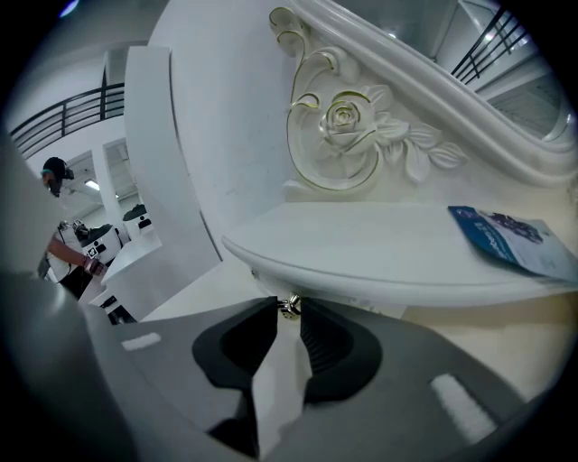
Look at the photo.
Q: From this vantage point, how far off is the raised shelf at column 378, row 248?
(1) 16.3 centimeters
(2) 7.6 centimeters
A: 2
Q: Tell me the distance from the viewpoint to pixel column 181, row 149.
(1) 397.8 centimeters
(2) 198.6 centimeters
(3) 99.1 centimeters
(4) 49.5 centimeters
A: 4
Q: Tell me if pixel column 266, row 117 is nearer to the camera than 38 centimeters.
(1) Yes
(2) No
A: 1
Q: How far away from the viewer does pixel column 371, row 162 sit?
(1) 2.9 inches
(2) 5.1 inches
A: 2
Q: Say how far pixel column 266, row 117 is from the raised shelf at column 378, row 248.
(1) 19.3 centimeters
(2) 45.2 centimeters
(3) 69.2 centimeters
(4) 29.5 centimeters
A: 4
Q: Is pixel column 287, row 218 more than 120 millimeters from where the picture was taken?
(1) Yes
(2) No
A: 1
